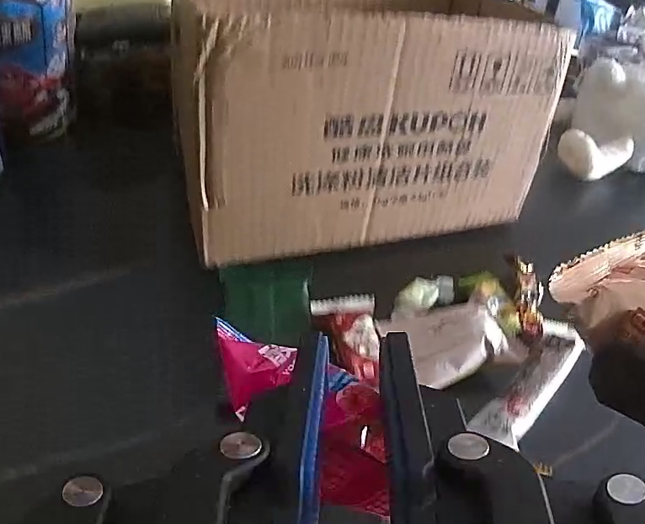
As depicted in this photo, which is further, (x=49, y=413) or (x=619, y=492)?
(x=49, y=413)

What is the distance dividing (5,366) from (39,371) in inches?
0.83

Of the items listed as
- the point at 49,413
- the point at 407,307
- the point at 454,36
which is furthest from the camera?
the point at 407,307

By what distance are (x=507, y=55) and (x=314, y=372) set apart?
9.37 inches

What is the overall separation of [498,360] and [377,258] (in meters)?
0.108

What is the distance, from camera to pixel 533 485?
0.221ft

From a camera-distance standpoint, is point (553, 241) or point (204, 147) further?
point (553, 241)

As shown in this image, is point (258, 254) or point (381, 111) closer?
point (381, 111)

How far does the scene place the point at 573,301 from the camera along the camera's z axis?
133mm

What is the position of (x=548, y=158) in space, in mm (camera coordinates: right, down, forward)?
(220, -98, 462)

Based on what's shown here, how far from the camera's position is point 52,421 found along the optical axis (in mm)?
219

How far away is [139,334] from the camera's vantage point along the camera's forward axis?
26.6 cm

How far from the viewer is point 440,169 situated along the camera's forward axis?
0.308m

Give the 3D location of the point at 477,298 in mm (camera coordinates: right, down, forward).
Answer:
(92, 23, 299)

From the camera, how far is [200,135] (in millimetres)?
242

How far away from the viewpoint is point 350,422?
0.373 feet

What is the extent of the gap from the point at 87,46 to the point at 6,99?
0.282ft

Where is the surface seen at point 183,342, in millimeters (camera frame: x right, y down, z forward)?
(-74, 43, 267)

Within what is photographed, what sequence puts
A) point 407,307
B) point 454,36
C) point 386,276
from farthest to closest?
point 386,276, point 407,307, point 454,36

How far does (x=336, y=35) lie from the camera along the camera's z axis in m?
0.229

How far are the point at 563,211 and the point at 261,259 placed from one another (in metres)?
0.254

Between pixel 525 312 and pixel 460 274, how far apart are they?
0.052m

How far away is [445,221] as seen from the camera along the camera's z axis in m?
0.344
